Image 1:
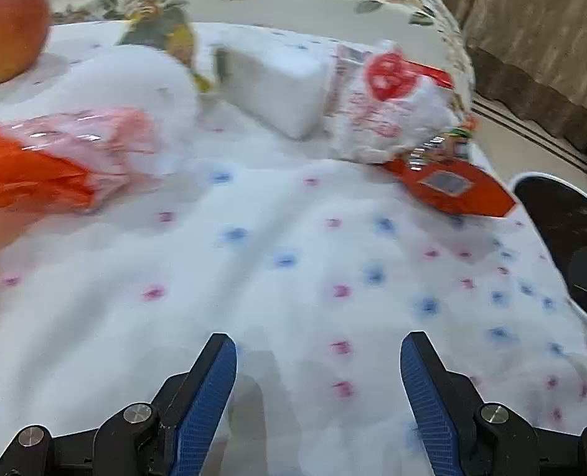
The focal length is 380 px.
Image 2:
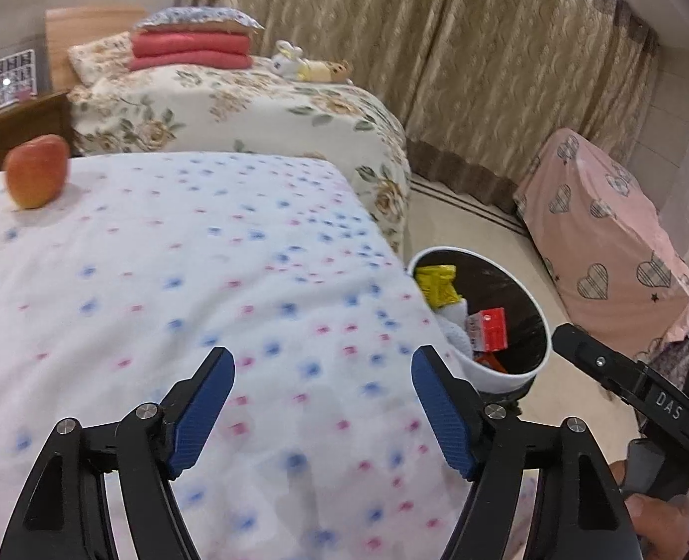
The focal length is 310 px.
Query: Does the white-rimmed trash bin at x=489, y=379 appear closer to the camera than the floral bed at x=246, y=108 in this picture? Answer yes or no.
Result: Yes
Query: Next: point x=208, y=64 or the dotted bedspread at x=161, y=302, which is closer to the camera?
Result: dotted bedspread at x=161, y=302
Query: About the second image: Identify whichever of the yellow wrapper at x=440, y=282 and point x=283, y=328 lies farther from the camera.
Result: yellow wrapper at x=440, y=282
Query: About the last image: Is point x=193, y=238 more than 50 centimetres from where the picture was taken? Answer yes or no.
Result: No
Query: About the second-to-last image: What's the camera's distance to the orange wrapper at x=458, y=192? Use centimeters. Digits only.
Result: 19.6
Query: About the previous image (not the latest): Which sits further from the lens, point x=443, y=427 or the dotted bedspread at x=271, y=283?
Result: dotted bedspread at x=271, y=283
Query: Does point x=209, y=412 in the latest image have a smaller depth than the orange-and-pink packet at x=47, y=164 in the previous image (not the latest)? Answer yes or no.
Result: Yes
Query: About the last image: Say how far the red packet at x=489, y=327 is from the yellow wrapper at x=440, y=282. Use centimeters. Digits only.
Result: 7.9
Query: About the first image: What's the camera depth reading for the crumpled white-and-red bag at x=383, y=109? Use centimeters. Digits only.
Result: 19.7
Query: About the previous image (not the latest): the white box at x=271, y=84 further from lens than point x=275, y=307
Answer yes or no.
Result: Yes
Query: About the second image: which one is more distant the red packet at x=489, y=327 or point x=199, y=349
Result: red packet at x=489, y=327
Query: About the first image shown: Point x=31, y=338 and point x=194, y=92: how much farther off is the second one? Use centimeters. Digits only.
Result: 9.1
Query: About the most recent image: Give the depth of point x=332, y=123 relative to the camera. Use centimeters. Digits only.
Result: 83.8
